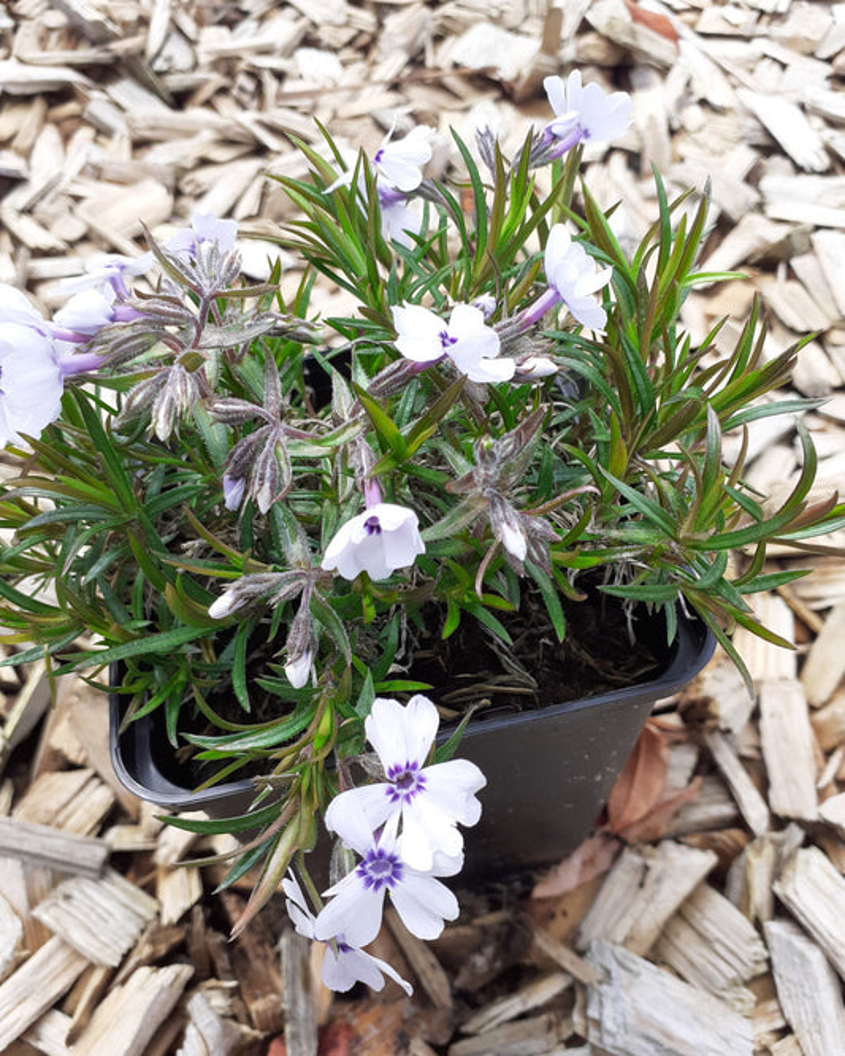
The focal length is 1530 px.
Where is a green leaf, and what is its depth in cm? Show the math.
Pixel: (132, 649)
Edges: (62, 666), (202, 631)
Size in the image = √((202 − 62)² + (666 − 631)²) = 144 px
True size ≈ 2.1 cm
Depth = focal length × true size / size in the image = 1530 × 2.1 / 144 = 22.3 cm
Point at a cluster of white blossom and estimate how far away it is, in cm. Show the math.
Pixel: (392, 844)
Edges: (344, 990), (433, 704)
Size in the image = √((433 − 344)² + (990 − 704)²) = 300 px
True size ≈ 3.8 cm
Depth = focal length × true size / size in the image = 1530 × 3.8 / 300 = 19.4 cm
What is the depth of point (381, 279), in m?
0.24
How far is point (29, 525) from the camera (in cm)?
22.2
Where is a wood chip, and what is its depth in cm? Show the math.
Pixel: (788, 750)
Edges: (779, 681), (798, 818)
Size in the image = √((798 − 779)² + (818 − 681)²) = 138 px
True size ≈ 2.8 cm
Depth = focal length × true size / size in the image = 1530 × 2.8 / 138 = 31.0 cm
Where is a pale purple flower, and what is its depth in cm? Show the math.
Pixel: (412, 785)
Edges: (389, 700), (432, 866)
Size in the image = √((432 − 389)² + (866 − 700)²) = 171 px
True size ≈ 2.2 cm
Depth = focal length × true size / size in the image = 1530 × 2.2 / 171 = 19.7 cm
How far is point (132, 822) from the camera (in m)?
0.31
